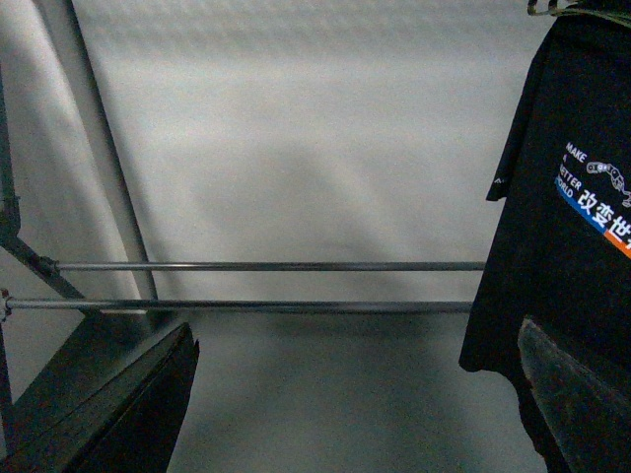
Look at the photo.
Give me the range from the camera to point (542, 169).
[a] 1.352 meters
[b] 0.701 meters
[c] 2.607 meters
[b] 0.701 meters
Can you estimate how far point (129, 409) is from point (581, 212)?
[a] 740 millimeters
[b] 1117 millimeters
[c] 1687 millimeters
[a] 740 millimeters
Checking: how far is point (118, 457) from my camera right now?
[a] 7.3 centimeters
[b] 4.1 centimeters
[a] 7.3 centimeters
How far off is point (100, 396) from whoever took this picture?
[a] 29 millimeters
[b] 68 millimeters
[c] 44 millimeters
[b] 68 millimeters
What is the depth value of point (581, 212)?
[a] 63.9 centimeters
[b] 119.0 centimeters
[a] 63.9 centimeters
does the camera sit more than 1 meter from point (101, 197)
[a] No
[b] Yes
[b] Yes
